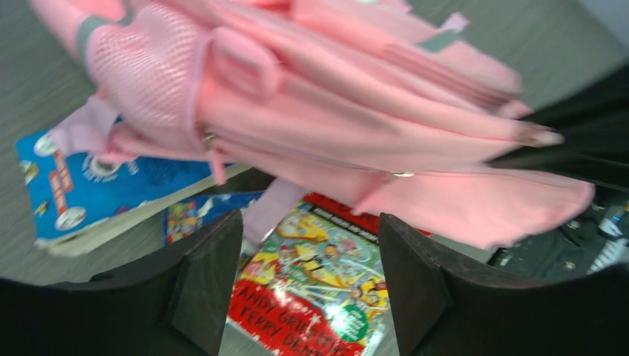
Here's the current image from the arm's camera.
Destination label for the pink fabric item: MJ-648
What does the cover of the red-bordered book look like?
It has a busy, colourful illustration with lots of yellow and green in it.
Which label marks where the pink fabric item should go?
The pink fabric item should go to MJ-648.
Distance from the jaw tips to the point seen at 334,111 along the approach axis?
about 4.9 cm
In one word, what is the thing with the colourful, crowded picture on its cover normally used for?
Reading
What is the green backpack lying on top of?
The backpack-like item is pink, and it's on some books.
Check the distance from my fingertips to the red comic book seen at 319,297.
about 17.5 cm
